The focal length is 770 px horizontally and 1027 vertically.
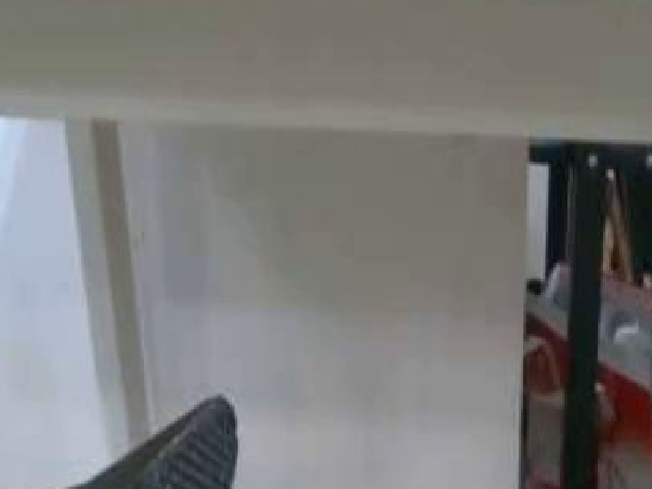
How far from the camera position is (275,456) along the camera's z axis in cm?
94.3

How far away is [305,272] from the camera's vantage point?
35.19 inches

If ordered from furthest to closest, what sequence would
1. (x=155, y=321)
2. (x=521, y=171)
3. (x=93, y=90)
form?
1. (x=155, y=321)
2. (x=521, y=171)
3. (x=93, y=90)

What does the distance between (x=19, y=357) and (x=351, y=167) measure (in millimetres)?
434

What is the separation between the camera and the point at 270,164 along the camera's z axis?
0.880 meters

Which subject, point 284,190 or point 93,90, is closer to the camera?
point 93,90

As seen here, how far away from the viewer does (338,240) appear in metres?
0.880

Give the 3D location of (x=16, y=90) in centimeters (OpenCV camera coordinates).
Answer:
(-8.5, -3.2, 24.5)

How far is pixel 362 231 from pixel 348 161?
0.059m

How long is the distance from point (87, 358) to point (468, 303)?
45.0 centimetres

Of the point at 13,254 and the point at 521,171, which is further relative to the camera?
the point at 13,254

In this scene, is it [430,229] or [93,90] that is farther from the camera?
[430,229]

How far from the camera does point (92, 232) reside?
34.81 inches

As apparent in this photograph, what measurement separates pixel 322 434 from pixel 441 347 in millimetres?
163

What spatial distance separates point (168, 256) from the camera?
3.026 feet

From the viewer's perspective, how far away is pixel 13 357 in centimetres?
99.1

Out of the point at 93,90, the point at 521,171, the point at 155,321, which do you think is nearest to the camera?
the point at 93,90

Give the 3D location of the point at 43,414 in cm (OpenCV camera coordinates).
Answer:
(-32.9, 15.5, 100.0)

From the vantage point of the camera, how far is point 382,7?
0.683ft

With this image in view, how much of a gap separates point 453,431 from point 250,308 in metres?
0.258

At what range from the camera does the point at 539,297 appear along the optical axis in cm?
117.3

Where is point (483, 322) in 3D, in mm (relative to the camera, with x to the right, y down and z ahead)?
(181, 67, 864)

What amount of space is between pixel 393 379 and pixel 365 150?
0.201 metres
